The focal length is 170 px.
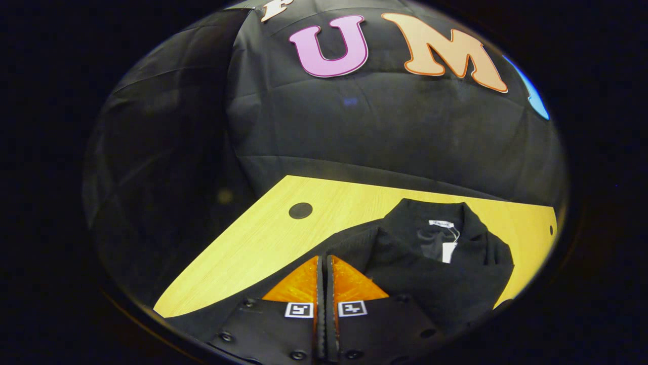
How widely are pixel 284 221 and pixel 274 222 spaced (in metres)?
0.020

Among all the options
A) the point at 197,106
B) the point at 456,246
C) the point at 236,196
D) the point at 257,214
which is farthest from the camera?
the point at 236,196

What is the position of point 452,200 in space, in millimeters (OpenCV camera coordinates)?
(308, 6, 303)

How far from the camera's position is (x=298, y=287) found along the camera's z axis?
8.9 cm

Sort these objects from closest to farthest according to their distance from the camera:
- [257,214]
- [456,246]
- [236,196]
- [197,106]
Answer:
[456,246] < [257,214] < [197,106] < [236,196]

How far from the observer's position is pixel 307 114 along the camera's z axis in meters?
0.533

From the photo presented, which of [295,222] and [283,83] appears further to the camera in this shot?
[283,83]

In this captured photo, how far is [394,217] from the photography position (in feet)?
0.904

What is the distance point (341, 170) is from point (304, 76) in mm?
428

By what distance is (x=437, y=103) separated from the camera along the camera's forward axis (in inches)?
11.64

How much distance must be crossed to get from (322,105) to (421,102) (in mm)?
322

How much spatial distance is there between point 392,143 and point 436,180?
18.9 cm

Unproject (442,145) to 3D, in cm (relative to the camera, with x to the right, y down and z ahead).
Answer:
(34.1, -16.9, 35.7)

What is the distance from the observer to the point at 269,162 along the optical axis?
2.381ft

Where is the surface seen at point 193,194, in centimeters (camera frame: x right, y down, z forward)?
(-52.9, -1.8, 54.3)

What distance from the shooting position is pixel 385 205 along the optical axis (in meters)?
0.323

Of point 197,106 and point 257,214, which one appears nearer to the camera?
point 257,214

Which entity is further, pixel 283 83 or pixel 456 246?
pixel 283 83

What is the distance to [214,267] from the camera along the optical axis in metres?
0.210

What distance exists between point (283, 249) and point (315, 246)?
0.049 meters

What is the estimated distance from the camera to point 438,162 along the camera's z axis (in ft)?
1.282

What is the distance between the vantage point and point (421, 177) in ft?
1.477

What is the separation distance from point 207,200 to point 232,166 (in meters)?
0.230
